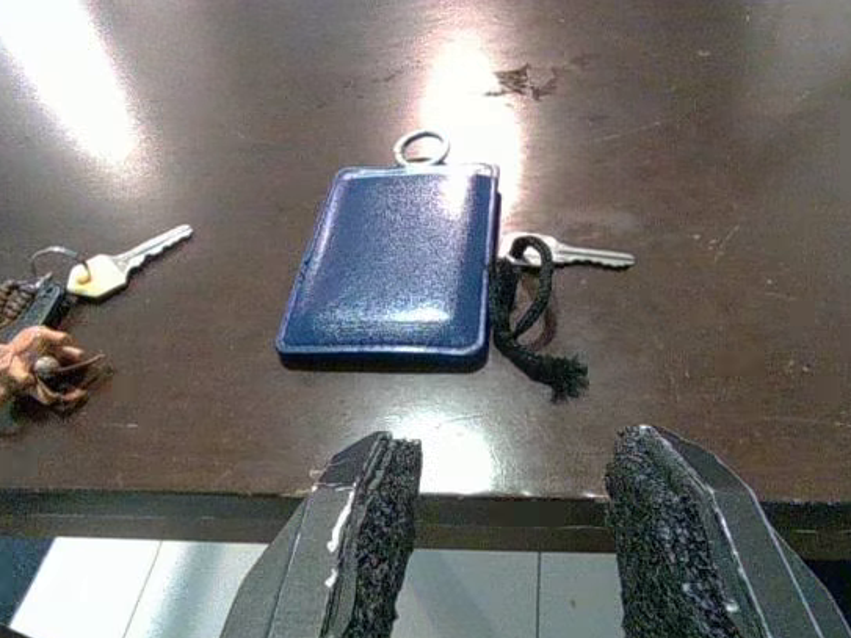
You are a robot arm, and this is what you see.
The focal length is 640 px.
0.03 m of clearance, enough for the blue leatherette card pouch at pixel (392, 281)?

No.

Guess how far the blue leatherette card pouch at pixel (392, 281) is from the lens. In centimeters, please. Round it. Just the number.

22

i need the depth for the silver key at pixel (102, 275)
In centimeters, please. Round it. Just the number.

25

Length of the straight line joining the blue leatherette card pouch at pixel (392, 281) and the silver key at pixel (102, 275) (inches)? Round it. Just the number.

5

